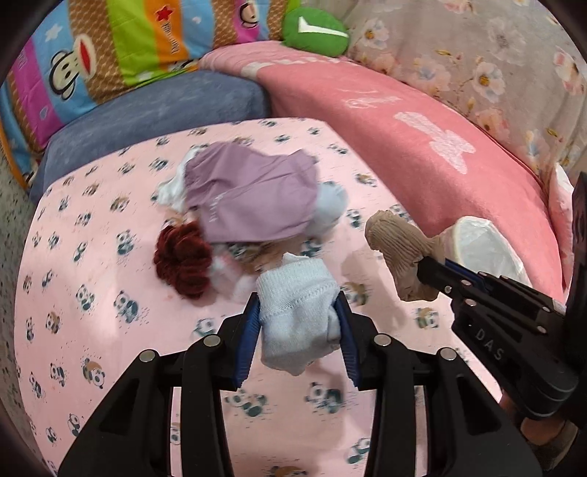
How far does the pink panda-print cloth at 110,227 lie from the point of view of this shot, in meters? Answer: 0.224 m
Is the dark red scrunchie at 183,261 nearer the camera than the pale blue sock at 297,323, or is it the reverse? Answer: The pale blue sock
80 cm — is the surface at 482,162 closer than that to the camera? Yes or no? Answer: Yes
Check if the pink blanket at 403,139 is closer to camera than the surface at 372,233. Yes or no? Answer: No
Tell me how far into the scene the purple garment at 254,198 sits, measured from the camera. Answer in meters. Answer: 0.175 m
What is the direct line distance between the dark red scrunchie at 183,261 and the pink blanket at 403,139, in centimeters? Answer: 44.5 cm
